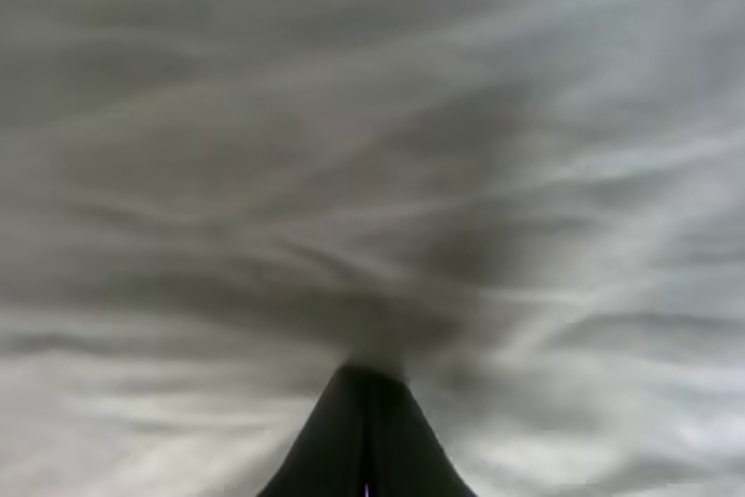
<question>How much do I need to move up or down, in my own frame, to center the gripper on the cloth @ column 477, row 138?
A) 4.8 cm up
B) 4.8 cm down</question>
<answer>A) 4.8 cm up</answer>
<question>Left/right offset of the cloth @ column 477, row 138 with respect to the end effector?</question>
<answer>1.5 cm right</answer>
